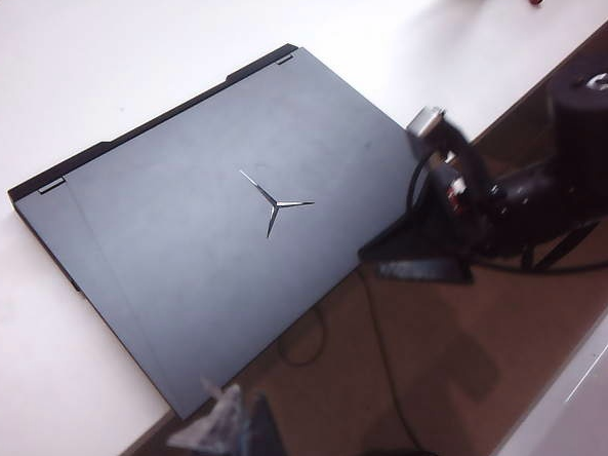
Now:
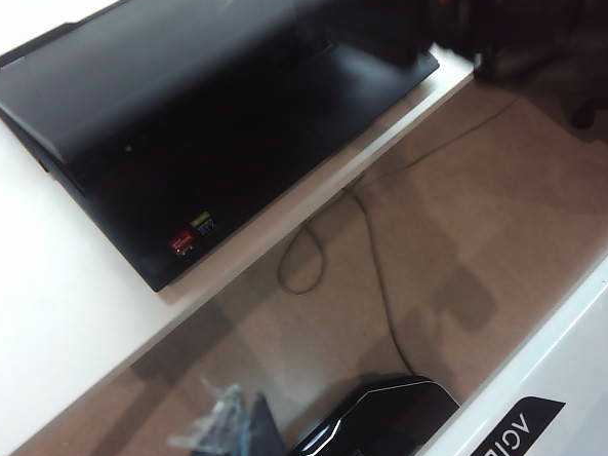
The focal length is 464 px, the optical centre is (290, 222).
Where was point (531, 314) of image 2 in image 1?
[536, 381]
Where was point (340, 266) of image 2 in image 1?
[341, 336]
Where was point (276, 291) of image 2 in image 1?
[277, 363]
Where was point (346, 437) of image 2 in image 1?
out of view
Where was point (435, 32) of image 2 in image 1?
moved
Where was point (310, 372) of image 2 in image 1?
[313, 450]
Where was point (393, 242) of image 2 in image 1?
[392, 310]
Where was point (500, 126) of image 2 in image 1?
hidden
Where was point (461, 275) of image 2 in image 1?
[463, 342]
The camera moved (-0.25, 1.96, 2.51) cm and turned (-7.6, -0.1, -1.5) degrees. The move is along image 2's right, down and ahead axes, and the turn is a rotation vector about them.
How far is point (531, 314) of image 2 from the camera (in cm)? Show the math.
Same point in image 1: (536, 381)
Lens distortion: small
With the camera's turn undone = (536, 381) rotated by (7.6, 0.1, 1.5) degrees = (525, 321)
Shift in y = 321 - 314 = 7 px, too small to triangulate
Estimated depth ~ 118.6 cm
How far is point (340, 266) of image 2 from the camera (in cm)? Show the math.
Same point in image 1: (341, 336)
Lens distortion: small
With the camera's turn undone = (341, 336) rotated by (7.6, 0.1, 1.5) degrees = (338, 274)
Shift in y = 274 - 266 = 8 px, too small to triangulate
Estimated depth ~ 117.8 cm
